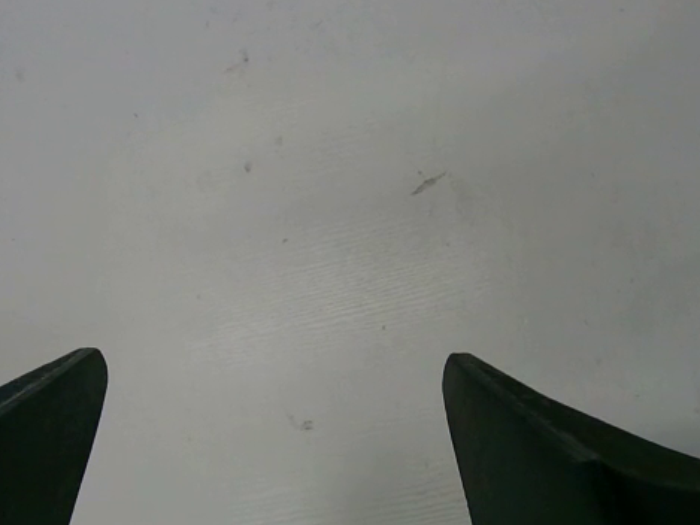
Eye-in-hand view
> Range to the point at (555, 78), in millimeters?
425 mm, roughly.
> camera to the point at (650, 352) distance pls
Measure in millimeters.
Maybe 384 mm.
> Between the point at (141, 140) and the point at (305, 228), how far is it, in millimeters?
Just about 150 mm.
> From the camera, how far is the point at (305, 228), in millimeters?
421 mm, roughly.
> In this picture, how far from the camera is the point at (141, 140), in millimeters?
Somewhere near 446 mm.
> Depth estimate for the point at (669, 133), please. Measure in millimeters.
Its depth is about 410 mm.
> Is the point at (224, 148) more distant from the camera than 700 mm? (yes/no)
No.
